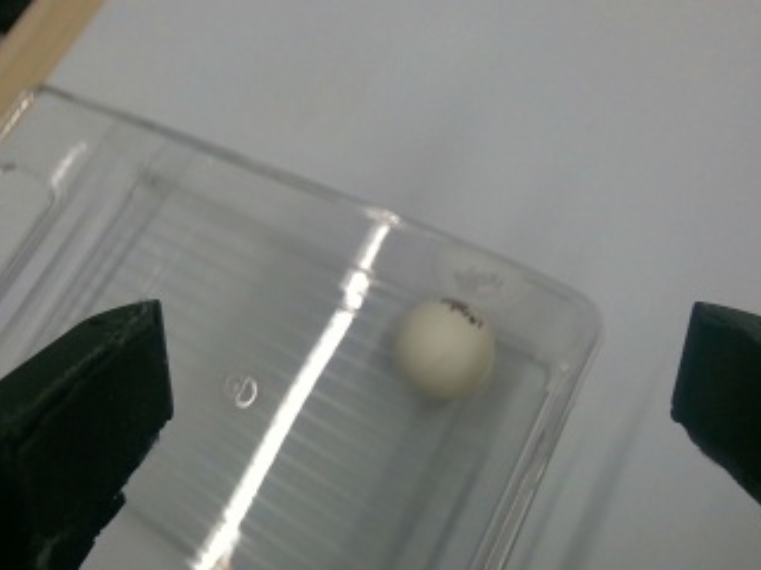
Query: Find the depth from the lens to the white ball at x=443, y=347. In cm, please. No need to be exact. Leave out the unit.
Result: 19
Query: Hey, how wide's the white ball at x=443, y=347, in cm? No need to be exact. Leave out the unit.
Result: 4
